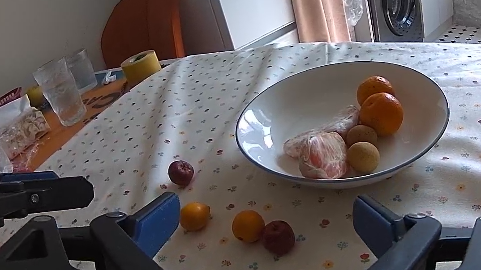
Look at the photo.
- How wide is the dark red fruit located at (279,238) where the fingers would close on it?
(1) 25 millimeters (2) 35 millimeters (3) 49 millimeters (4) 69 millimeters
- (1)
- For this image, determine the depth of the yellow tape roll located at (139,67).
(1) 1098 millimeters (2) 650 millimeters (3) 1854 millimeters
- (2)
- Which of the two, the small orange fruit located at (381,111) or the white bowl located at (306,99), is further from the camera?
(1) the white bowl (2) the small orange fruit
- (1)
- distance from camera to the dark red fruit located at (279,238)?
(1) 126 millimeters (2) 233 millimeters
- (2)
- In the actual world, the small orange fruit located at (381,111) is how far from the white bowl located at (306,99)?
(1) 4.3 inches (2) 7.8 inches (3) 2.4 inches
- (1)
